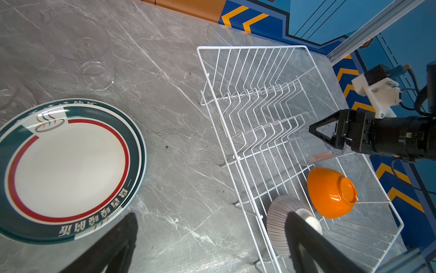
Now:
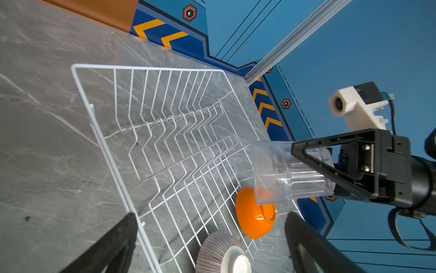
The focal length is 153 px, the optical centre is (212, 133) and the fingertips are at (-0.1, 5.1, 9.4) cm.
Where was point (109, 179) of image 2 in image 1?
[206, 134]
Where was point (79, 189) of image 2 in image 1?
[190, 137]
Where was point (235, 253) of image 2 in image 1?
[306, 214]
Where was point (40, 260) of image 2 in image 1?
[172, 172]
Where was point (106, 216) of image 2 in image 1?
[205, 158]
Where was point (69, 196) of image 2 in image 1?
[185, 139]
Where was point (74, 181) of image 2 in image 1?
[187, 131]
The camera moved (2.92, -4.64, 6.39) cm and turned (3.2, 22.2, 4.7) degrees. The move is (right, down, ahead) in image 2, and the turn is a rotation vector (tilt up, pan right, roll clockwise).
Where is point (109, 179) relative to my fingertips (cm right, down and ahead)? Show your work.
Match in image 1: (206, 134)
Lens distortion: small
Corrected for the turn = (206, 134) rotated by (-3.2, -22.2, -4.7) degrees = (143, 146)
Shift in x = 143 - 109 = 34 px
Pixels from centre = 143 - 212 = -69 px
Depth = (focal length · move right - pixels from centre · move ahead) / shift = (153 · 2.92 - (-69) · 6.39) / 34 = (446.76 - (-440.91)) / 34 = 887.67 / 34 = 26.1 cm
Right of the camera ≈ -17.6 cm
Down from the camera ≈ 7.2 cm
Offset = (right, down, depth) - fingertips = (-17.6, 7.2, 26.1) - (-0.1, 5.1, 9.4) = (-17.5, 2.1, 16.7) cm
Would closing now pinch that exact spot? no
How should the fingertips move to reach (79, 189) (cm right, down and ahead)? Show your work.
Match in image 1: (190, 137)
Lens distortion: small
Corrected for the turn = (190, 137) rotated by (-3.2, -22.2, -4.7) degrees = (123, 152)
Shift in x = 123 - 79 = 44 px
Pixels from centre = 123 - 212 = -89 px
Depth = (focal length · move right - pixels from centre · move ahead) / shift = (153 · 2.92 - (-89) · 6.39) / 44 = (446.76 - (-568.71)) / 44 = 1015.47 / 44 = 23.1 cm
Right of the camera ≈ -20.2 cm
Down from the camera ≈ 7.9 cm
Offset = (right, down, depth) - fingertips = (-20.2, 7.9, 23.1) - (-0.1, 5.1, 9.4) = (-20.1, 2.8, 13.7) cm
Would closing now pinch that exact spot? no
